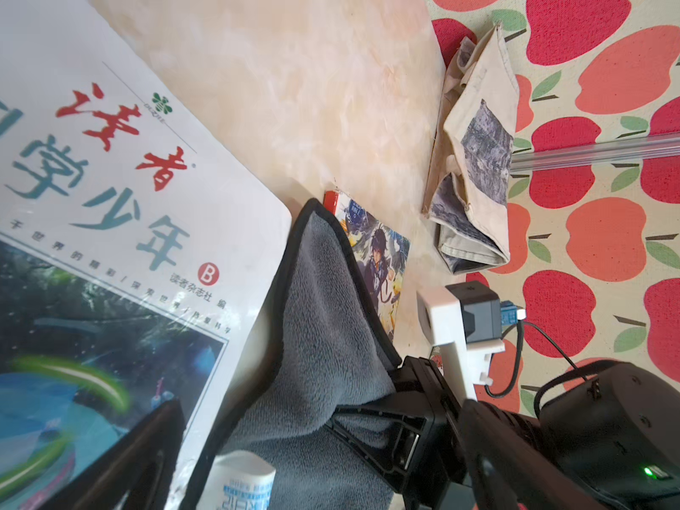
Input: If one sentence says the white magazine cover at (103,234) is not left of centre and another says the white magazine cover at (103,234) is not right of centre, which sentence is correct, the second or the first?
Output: The second.
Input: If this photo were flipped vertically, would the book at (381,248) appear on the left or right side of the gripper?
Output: Right.
